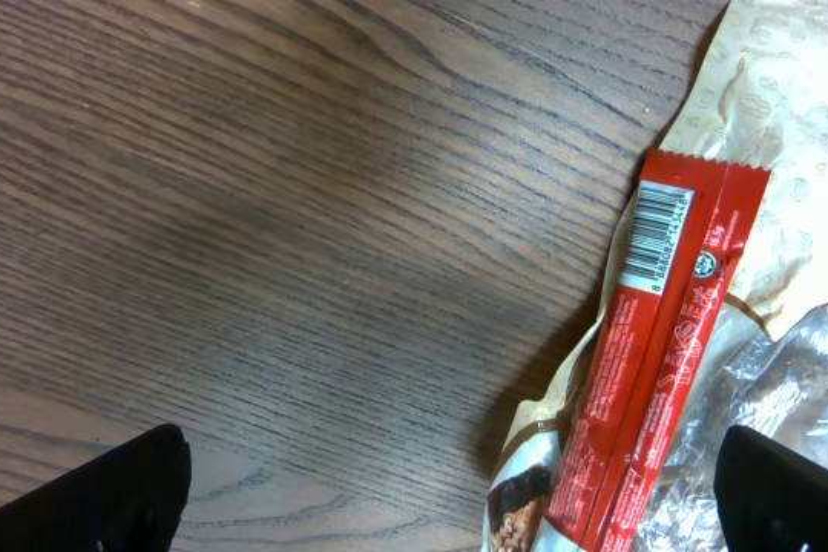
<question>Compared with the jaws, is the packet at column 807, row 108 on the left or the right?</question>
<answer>right</answer>
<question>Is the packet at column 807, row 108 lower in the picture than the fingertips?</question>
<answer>no</answer>
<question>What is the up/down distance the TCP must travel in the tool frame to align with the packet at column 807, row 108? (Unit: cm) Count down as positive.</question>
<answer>-5.4</answer>
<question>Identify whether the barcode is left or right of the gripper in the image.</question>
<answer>right</answer>
